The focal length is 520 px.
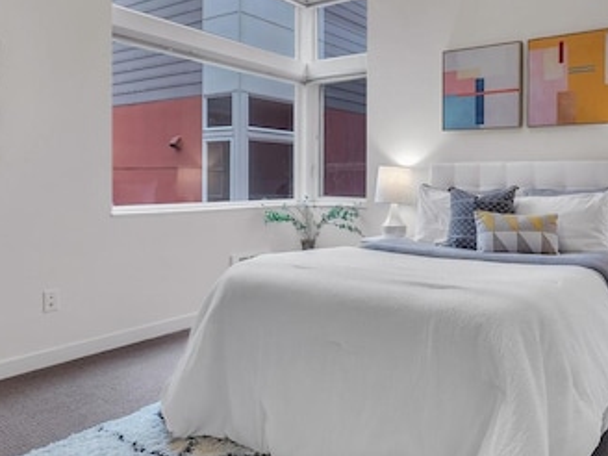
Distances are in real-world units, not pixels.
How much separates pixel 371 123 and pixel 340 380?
2.91 meters

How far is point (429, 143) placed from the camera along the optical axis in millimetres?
3903

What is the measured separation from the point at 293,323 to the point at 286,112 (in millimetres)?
3310

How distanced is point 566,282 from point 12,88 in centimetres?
300

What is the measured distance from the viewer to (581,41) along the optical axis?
3.03 metres

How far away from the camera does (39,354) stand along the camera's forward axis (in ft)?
10.8

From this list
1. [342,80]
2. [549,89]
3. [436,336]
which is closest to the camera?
[436,336]

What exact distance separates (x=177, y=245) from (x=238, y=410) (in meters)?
2.02

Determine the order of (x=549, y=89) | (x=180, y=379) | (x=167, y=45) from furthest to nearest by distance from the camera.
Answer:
(x=167, y=45) > (x=549, y=89) > (x=180, y=379)

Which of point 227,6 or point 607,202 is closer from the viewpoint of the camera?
point 607,202

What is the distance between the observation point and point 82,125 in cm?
343

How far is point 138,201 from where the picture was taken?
3.92m

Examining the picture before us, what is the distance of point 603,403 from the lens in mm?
1604

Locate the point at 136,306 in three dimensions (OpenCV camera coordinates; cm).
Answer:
(-104, 51, 372)

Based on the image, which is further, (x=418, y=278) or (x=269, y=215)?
(x=269, y=215)

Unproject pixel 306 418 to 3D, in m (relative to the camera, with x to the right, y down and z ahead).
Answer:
(0.03, 0.65, 1.85)

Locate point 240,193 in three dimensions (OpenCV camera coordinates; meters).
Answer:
(-0.49, -0.30, 4.55)

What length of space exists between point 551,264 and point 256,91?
3.21m

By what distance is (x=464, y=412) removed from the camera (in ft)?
4.72

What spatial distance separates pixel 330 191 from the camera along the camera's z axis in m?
4.96

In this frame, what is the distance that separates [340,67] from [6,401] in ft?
11.0

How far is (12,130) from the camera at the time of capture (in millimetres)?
3157

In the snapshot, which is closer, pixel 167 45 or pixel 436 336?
pixel 436 336
